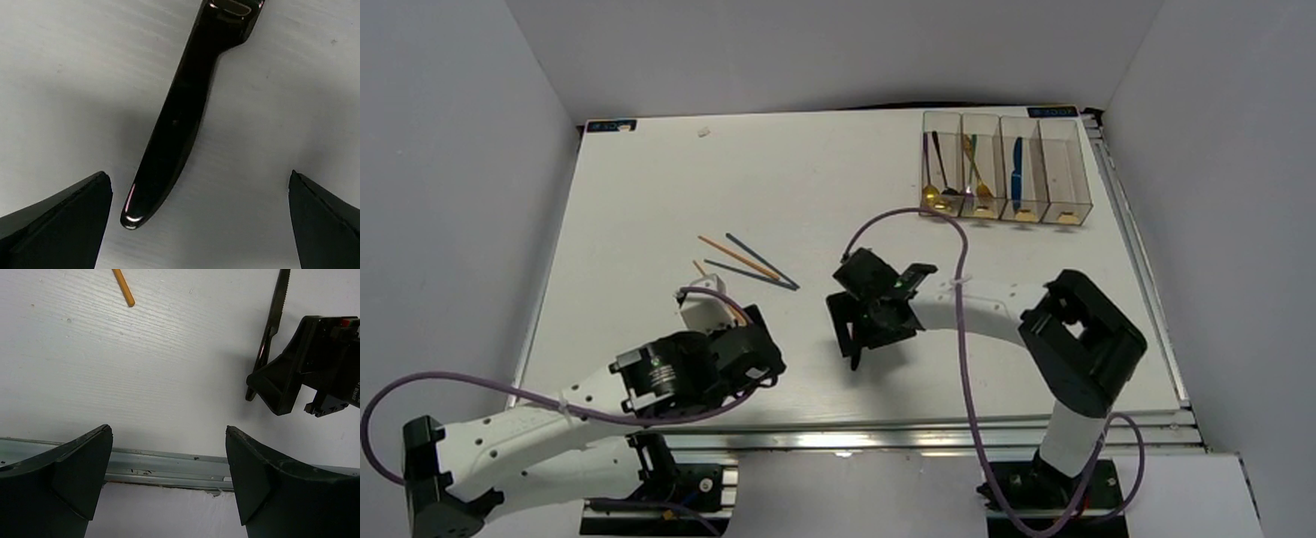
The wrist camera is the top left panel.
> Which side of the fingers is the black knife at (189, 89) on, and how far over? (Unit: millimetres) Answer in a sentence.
To line the gripper up with the black knife at (189, 89), it needs to move 3 millimeters to the left.
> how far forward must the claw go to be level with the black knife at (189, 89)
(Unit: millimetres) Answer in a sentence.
Depth-wise, along the approach, the black knife at (189, 89) lies in front of the fingers by 16 millimeters.
